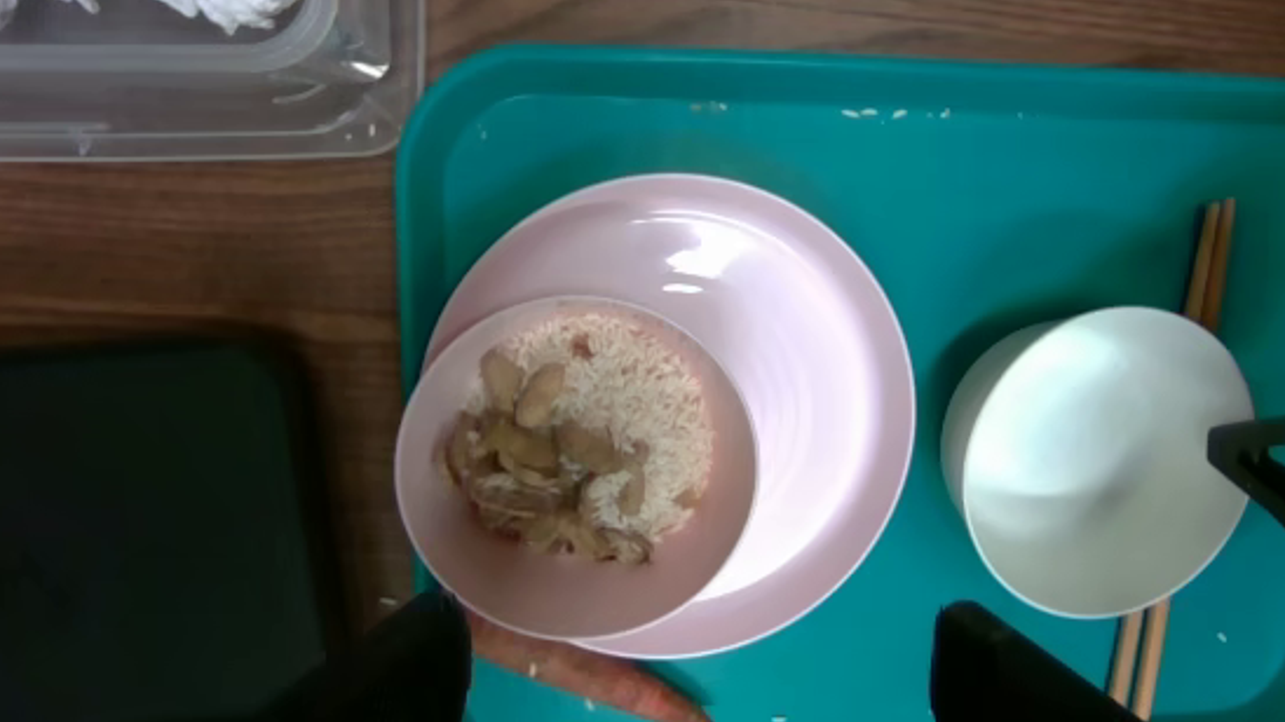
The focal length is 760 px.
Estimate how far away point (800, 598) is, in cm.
30.8
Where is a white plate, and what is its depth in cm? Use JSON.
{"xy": [688, 244], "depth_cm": 28.8}
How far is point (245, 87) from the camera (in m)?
0.262
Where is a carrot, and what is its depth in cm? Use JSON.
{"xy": [578, 671], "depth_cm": 29.3}
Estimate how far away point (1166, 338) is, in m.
0.291
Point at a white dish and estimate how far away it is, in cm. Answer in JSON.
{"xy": [1100, 507], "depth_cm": 32.3}
